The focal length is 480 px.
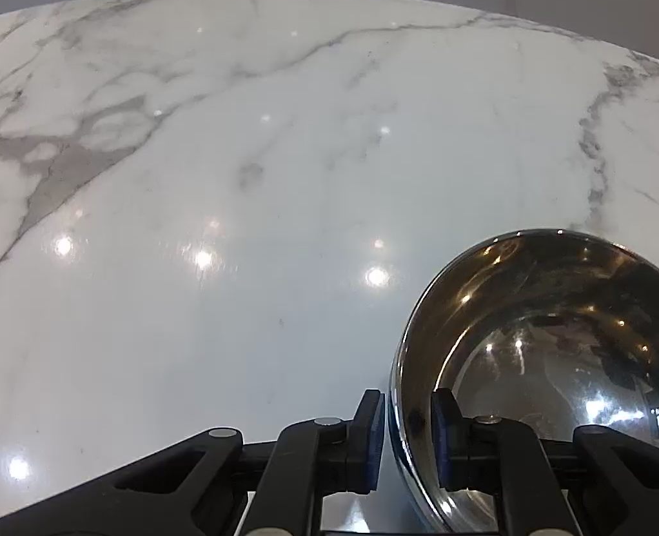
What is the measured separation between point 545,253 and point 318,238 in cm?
11.4

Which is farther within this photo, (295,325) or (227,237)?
(227,237)

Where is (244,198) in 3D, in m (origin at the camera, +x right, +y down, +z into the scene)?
(-0.045, -0.037, 0.252)

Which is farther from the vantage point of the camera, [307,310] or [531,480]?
[307,310]

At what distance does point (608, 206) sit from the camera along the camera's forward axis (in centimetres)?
26.3

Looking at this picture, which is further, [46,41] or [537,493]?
[46,41]

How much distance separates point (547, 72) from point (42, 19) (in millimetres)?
506

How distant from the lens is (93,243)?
0.761ft

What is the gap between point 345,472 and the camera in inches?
3.62

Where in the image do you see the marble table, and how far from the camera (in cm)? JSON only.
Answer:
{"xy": [208, 180], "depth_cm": 25.8}

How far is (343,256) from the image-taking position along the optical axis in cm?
23.2

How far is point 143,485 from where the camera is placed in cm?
8.1

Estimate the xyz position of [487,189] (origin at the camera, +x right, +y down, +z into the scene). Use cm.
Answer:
(8.9, -4.5, 26.3)

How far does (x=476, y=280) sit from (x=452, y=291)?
11 millimetres

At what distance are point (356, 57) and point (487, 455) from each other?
1.048 ft

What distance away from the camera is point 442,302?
5.92 inches

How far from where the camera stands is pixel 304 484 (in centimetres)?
7.5

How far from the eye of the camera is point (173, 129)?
28.4 centimetres
